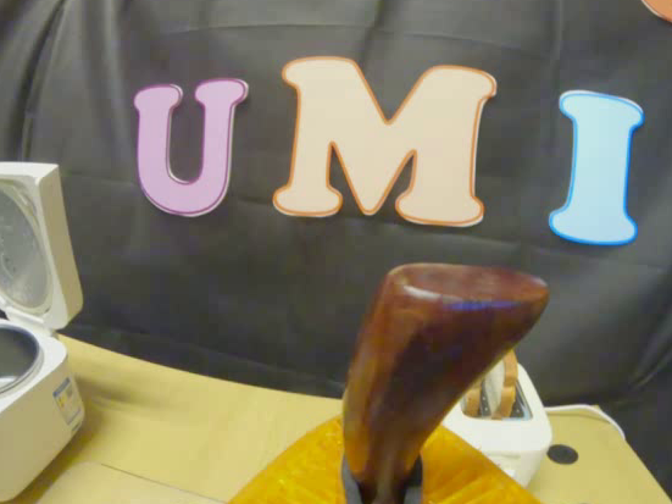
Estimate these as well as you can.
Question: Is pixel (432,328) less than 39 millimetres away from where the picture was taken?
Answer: nope

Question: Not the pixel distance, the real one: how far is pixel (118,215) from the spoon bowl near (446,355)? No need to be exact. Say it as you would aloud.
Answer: eight hundred forty-six millimetres

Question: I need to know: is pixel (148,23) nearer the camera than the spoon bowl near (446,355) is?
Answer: nope

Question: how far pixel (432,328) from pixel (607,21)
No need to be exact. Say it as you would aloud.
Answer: eight hundred thirty-two millimetres

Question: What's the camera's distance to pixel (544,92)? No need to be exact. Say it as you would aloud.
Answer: five hundred thirty-seven millimetres

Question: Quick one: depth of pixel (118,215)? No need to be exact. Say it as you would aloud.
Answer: seven hundred forty-three millimetres

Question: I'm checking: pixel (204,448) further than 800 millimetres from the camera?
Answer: nope

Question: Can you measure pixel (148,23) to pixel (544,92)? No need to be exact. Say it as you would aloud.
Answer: eight hundred thirty-four millimetres

